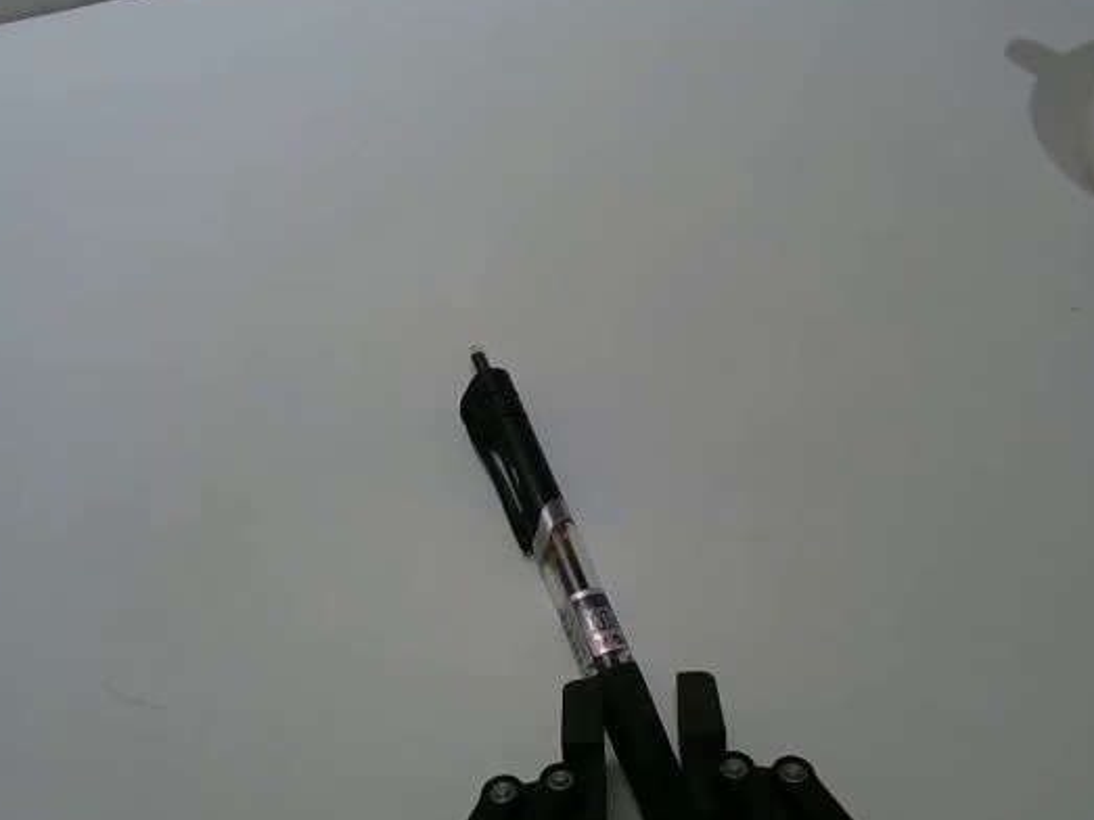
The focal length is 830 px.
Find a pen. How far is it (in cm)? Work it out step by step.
Position in the image: (492, 411)
Opposite edges: (558, 614), (605, 593)
Span in pixels = sqrt((605 - 558)^2 + (614 - 593)^2) = 51 px
True span: about 1.2 cm
Depth = focal length * true span / span in pixels = 830 * 1.2 / 51 = 19.5 cm
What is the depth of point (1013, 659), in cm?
18.4
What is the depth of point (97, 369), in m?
0.226
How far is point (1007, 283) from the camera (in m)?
0.235
